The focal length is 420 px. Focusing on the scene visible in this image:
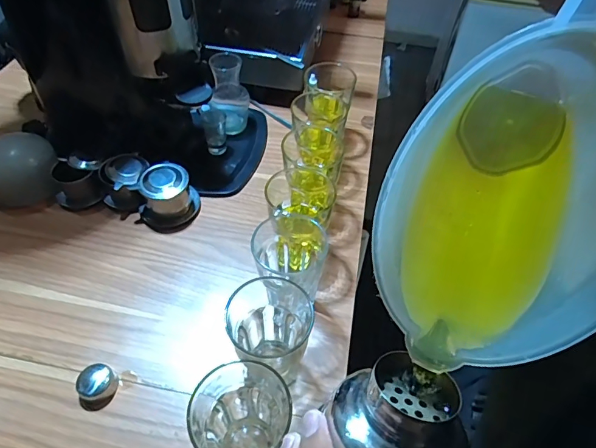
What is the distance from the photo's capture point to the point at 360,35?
3.502 ft

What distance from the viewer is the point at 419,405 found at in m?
0.20

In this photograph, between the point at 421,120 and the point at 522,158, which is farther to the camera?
the point at 522,158

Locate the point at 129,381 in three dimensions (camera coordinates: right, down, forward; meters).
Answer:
(-0.199, 0.187, 0.498)

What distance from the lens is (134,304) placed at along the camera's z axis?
0.56m

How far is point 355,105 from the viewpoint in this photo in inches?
34.22

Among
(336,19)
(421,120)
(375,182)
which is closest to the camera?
(421,120)

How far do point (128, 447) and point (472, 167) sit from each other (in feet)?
1.45

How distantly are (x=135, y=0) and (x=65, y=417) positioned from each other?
0.50 metres

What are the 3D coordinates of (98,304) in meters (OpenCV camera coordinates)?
(-0.266, 0.107, 0.561)

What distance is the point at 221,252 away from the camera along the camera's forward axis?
2.029 feet

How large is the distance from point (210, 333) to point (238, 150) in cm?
35.6

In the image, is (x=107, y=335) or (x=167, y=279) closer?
(x=107, y=335)

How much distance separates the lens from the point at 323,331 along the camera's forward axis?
546 mm

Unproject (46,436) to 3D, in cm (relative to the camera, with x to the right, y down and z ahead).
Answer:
(-27.3, 23.1, 45.7)

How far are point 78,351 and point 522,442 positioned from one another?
1.583 feet

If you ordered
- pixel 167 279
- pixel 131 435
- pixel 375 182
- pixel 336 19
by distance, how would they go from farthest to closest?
pixel 375 182 > pixel 336 19 > pixel 167 279 > pixel 131 435

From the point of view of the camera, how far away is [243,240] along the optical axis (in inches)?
24.95

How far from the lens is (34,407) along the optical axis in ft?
1.56

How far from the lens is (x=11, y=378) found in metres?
0.49

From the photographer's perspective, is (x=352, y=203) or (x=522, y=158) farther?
(x=352, y=203)

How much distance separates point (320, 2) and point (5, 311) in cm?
83.7

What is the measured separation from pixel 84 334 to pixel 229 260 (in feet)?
0.68
